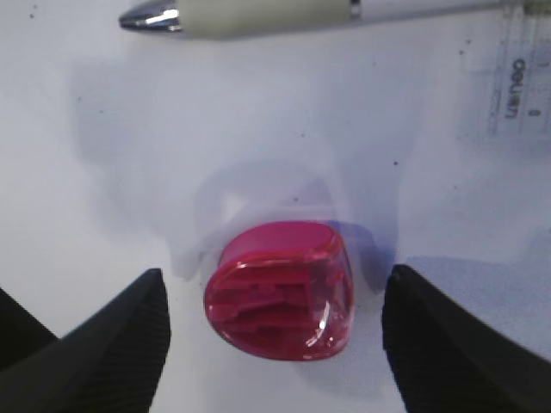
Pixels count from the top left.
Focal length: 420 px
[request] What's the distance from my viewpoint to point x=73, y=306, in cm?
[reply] About 14.7 centimeters.
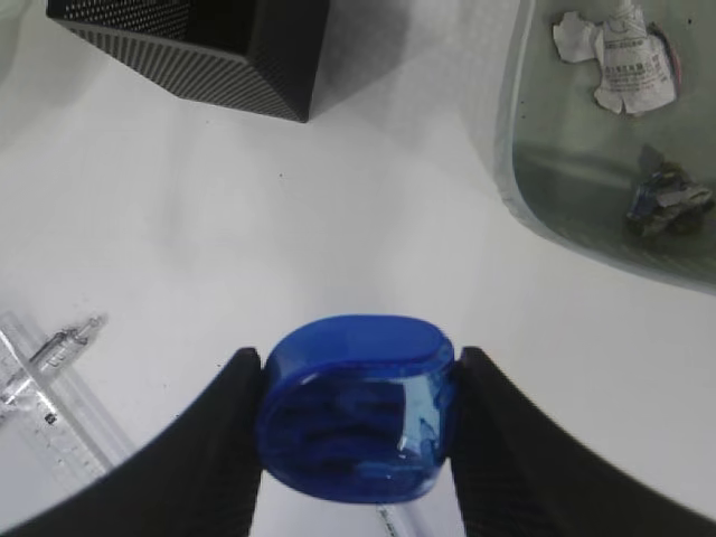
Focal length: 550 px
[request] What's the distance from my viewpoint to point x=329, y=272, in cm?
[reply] About 28.6 centimeters.
